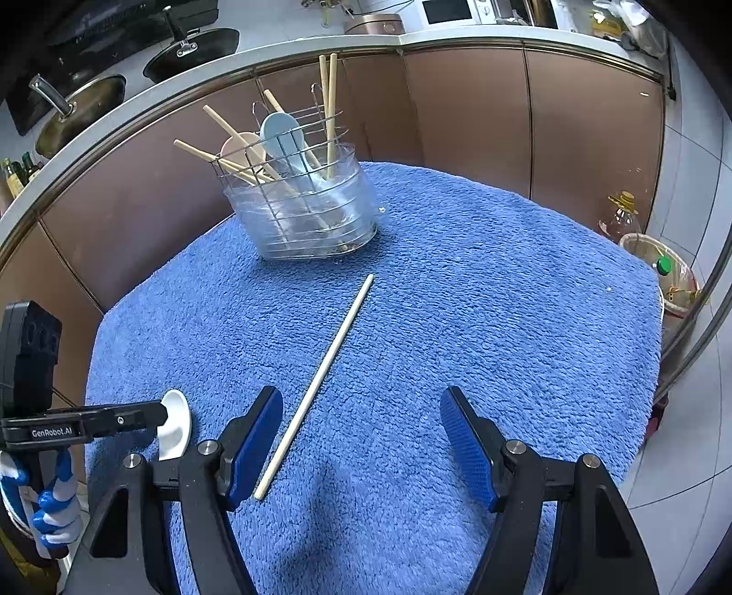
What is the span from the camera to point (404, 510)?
12.0 centimetres

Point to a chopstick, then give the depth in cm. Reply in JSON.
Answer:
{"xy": [317, 383], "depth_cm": 18.4}

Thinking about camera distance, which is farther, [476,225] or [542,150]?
[542,150]

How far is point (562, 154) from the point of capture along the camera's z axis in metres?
0.599

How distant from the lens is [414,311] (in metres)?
0.209

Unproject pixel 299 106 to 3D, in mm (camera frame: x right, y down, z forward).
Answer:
(-160, -545, 561)

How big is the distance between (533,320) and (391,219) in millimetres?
195

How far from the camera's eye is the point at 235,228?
418 mm

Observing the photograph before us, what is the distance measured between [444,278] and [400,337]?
0.223 feet

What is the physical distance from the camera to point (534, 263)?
21.2 centimetres

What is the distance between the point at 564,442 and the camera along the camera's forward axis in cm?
11.7

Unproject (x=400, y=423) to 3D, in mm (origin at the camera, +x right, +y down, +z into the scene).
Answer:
(23, 61, 155)

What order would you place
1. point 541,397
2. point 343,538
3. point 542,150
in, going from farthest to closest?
point 542,150, point 541,397, point 343,538

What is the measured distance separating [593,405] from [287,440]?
193 mm

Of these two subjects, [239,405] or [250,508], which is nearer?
[250,508]

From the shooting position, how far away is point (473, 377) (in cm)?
16.2

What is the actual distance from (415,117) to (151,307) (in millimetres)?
1067

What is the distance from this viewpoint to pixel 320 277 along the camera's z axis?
265 mm
